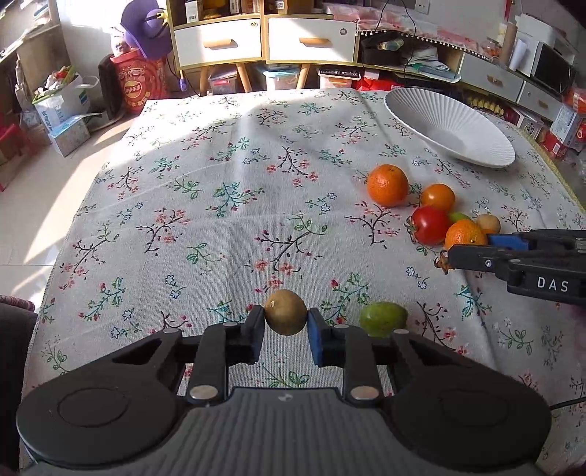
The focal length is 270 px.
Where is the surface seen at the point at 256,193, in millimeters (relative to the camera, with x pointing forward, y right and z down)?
(263, -28, -57)

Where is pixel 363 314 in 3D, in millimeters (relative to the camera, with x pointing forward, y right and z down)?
(176, 53, 43)

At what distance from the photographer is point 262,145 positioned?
0.30 metres

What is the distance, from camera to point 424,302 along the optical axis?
0.643 ft

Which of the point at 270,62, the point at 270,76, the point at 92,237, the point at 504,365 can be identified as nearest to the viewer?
the point at 504,365

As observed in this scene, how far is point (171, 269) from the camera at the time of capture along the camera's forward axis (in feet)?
0.70

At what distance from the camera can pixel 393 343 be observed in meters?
0.09

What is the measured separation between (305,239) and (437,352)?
0.16 meters

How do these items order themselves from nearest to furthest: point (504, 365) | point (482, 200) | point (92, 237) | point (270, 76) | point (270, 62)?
point (504, 365)
point (92, 237)
point (482, 200)
point (270, 62)
point (270, 76)

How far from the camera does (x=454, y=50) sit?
2.769 feet

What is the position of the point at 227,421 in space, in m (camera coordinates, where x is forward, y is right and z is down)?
(0.047, -0.012, 0.035)

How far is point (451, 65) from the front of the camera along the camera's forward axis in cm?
91.7

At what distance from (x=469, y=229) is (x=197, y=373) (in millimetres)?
211

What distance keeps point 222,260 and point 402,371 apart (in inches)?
6.75

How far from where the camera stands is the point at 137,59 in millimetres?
867

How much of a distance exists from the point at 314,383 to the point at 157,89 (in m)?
1.40

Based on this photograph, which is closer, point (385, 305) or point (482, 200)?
point (385, 305)

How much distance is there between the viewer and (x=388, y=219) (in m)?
0.24

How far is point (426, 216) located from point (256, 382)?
0.617 feet

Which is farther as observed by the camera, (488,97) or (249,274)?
(488,97)

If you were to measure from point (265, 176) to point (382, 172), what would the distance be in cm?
11.9

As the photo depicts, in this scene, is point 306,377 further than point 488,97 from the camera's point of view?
No

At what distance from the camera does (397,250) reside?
22.4cm
